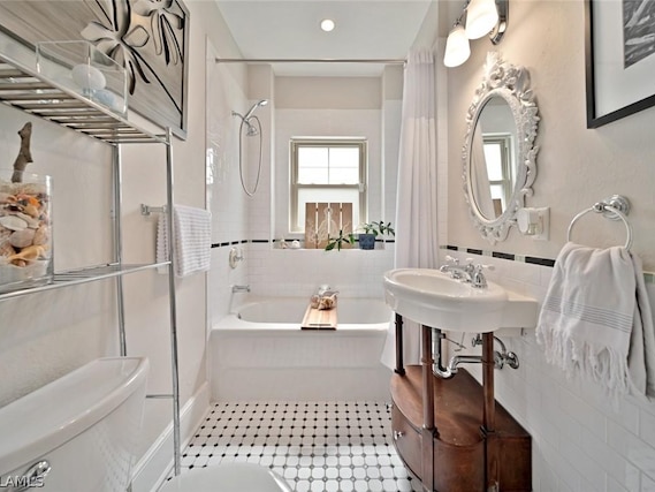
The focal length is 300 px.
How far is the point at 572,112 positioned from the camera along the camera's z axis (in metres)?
1.03

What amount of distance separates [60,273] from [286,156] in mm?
2465

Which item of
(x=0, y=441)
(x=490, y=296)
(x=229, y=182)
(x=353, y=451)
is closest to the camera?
(x=0, y=441)

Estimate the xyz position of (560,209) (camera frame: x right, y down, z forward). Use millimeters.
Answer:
(858, -136, 1104)

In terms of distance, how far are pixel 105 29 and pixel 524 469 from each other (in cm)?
236

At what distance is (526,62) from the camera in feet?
4.20

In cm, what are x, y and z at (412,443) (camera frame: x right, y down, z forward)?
(38, 88, 134)

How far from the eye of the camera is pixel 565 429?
1.06 m

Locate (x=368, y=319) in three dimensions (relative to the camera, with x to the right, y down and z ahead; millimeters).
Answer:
(388, 689, 2817)

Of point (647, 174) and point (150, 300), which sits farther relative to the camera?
point (150, 300)

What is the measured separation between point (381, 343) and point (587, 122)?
1603mm

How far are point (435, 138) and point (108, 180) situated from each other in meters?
1.90

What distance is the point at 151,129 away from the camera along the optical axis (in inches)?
55.0

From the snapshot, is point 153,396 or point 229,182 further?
point 229,182

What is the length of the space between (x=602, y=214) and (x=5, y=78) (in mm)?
1574

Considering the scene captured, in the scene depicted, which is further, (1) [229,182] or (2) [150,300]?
(1) [229,182]

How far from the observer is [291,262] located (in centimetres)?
295

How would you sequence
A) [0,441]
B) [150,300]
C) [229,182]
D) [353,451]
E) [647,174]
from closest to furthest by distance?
[0,441]
[647,174]
[150,300]
[353,451]
[229,182]

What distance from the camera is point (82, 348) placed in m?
0.99

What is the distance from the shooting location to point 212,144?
6.97 ft

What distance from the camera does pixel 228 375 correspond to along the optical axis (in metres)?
2.10

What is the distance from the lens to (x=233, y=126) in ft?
8.38

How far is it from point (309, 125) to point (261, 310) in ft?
6.19
